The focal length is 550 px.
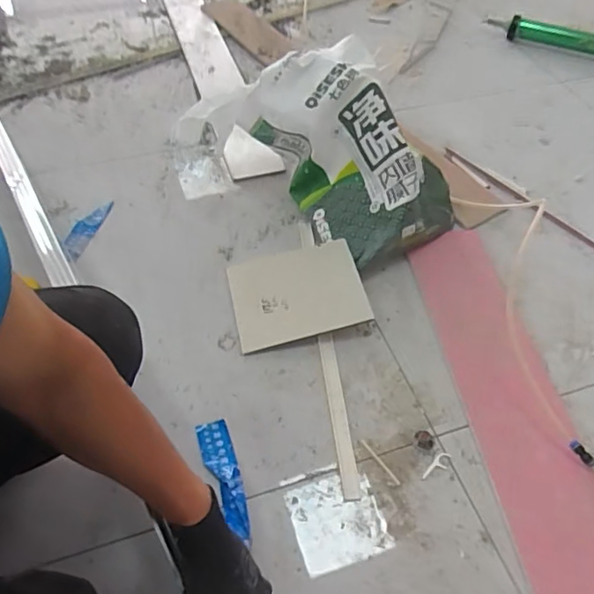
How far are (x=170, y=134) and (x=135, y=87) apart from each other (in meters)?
0.19

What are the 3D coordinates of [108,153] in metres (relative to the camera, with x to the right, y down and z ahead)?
(-0.377, -0.287, 1.102)

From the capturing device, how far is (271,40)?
4.541ft

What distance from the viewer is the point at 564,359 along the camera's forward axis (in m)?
0.89

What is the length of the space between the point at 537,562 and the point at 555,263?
1.736 ft

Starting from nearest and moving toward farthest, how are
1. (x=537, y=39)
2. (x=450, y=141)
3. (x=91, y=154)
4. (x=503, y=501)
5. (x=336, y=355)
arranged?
(x=503, y=501) → (x=336, y=355) → (x=91, y=154) → (x=450, y=141) → (x=537, y=39)

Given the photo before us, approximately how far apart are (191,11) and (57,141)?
559mm

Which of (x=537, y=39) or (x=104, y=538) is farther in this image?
(x=537, y=39)

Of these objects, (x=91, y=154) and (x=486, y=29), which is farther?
(x=486, y=29)

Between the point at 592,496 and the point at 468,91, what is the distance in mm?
996

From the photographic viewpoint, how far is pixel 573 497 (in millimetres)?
737

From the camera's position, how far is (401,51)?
1423 millimetres

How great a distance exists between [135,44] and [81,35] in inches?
4.99

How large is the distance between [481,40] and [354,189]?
823mm

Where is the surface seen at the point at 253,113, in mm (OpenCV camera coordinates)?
(-78, -327, 977)

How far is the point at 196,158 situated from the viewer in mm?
1121

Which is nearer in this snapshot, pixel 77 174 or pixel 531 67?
pixel 77 174

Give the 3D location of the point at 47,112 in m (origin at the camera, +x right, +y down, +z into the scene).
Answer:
(-0.520, -0.384, 1.144)

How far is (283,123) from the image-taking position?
3.195ft

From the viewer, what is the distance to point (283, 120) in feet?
3.18

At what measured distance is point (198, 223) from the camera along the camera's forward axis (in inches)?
40.75

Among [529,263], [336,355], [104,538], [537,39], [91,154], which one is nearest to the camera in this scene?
[104,538]

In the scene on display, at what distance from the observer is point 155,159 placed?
1.11 m
